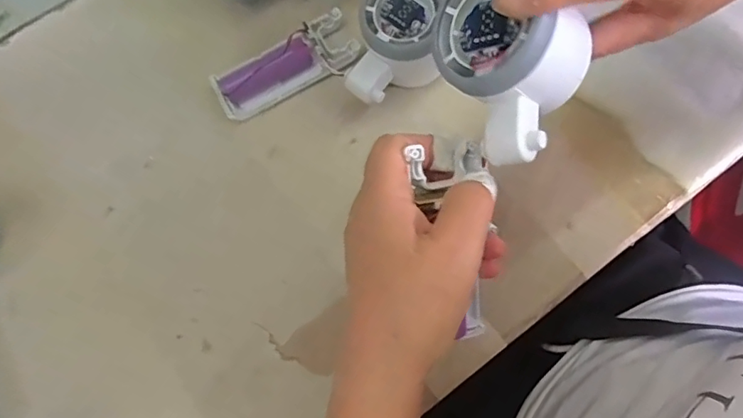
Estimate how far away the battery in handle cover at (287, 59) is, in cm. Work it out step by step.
Edge pixels: (223, 110), (358, 42)
Actual size ≈ 10.7 cm
Size in pixels = √((358 − 223)² + (110 − 42)²) = 151 px
Focal length ≈ 540 px
Depth = focal length × actual size / size in pixels = 540 × 10.7 / 151 = 38.3 cm
